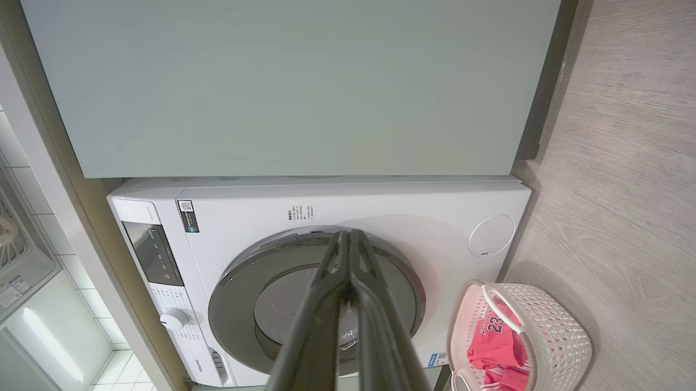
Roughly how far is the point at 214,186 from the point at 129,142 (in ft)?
0.485

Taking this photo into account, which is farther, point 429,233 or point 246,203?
point 429,233

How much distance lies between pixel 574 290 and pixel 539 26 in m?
0.486

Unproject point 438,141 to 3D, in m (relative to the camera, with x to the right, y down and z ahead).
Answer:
(0.169, -0.144, 0.499)

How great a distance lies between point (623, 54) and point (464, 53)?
25.3cm

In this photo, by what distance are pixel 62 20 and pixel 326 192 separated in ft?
1.510

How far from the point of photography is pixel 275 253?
0.512 metres

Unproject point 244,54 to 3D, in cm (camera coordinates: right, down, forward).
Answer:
(-15.7, -24.8, 39.7)

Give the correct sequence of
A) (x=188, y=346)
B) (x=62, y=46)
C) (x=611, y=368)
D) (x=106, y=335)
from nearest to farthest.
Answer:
1. (x=62, y=46)
2. (x=611, y=368)
3. (x=188, y=346)
4. (x=106, y=335)

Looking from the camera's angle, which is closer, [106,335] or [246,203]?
[246,203]

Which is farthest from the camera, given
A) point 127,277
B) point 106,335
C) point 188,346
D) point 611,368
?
point 106,335

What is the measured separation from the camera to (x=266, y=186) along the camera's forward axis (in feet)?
1.654

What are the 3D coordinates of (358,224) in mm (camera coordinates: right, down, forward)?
(19, 14, 544)

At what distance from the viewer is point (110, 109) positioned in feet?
1.328

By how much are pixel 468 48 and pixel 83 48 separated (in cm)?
58.8

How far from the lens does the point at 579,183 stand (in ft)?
1.612

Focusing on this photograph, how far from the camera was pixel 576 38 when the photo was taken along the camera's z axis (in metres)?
0.476

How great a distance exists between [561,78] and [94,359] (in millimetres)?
1529

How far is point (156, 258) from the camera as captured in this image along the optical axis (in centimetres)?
54.7

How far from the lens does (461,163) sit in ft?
1.726

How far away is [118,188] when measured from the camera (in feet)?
1.690

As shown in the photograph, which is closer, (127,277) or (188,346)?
(127,277)

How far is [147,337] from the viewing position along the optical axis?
64.1cm
